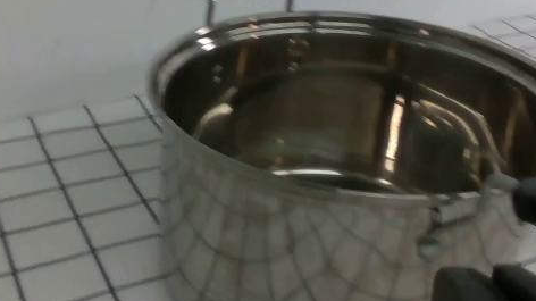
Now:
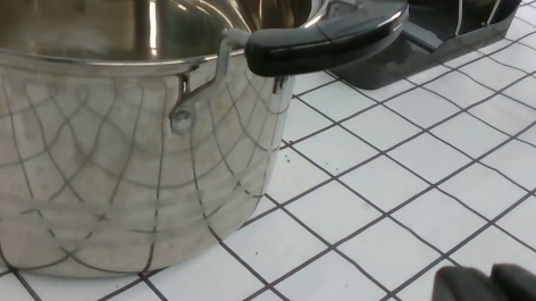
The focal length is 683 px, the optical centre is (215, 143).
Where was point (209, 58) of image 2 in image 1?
[466, 195]
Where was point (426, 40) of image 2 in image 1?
out of view
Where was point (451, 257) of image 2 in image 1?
out of view
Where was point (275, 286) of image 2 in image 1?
out of view
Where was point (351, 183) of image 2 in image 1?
out of view
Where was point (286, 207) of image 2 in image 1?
out of view
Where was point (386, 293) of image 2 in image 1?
out of view
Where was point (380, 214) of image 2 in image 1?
out of view
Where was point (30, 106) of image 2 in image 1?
[291, 222]
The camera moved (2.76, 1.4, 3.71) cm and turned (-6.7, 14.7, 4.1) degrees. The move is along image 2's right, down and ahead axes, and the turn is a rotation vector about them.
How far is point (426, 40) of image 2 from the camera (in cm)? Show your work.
Match in image 1: out of view, so can't triangulate
Depth ≈ 52.8 cm
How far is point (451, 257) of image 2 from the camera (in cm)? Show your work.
Match in image 1: out of view, so can't triangulate
Depth ≈ 37.6 cm
